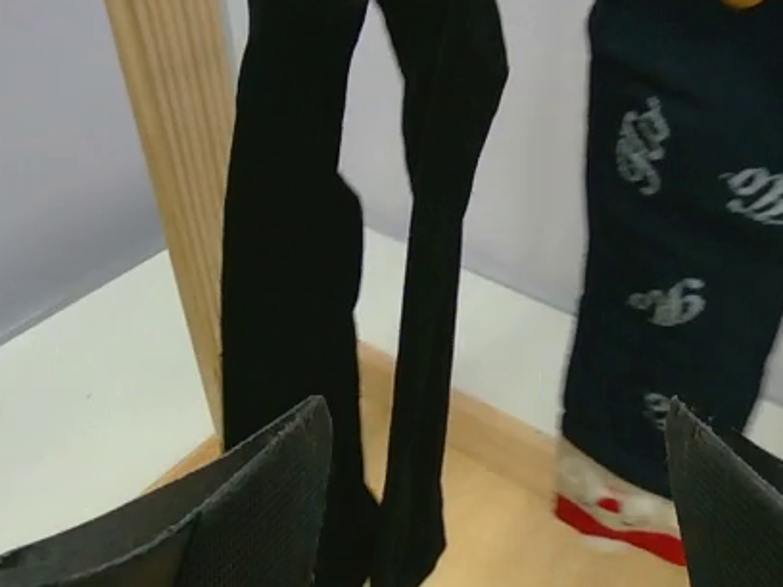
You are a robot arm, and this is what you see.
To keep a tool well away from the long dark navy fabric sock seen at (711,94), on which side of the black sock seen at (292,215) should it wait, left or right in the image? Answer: left
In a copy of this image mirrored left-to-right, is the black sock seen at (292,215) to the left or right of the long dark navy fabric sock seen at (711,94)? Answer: right
